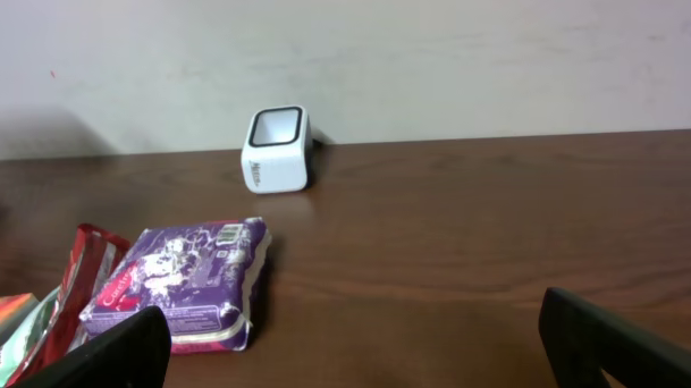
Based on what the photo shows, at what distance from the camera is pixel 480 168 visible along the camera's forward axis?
0.50 meters

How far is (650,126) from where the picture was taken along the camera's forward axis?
529mm

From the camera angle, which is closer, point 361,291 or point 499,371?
point 499,371

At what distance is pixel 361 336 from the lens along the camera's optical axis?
0.29 metres

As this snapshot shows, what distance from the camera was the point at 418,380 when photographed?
0.840ft

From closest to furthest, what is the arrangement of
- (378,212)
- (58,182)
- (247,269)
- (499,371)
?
(499,371) < (247,269) < (378,212) < (58,182)

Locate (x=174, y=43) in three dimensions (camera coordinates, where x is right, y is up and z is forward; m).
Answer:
(-0.280, 0.246, 0.598)

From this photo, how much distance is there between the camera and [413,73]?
55.3 cm

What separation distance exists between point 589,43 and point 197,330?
0.57 meters

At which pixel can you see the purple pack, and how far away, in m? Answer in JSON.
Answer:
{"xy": [184, 281], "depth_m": 0.288}

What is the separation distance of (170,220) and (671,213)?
0.58m

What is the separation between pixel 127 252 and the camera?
1.190ft

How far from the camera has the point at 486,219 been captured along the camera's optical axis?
40.3 centimetres

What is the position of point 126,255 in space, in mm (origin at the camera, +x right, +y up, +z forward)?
(-202, -57, 335)

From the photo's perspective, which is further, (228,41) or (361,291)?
(228,41)

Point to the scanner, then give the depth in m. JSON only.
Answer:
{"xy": [277, 151], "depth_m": 0.486}

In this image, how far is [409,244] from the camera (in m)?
0.39

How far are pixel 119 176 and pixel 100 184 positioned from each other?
0.03 m

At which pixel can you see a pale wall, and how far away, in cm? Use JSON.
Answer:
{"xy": [439, 50], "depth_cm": 53.1}
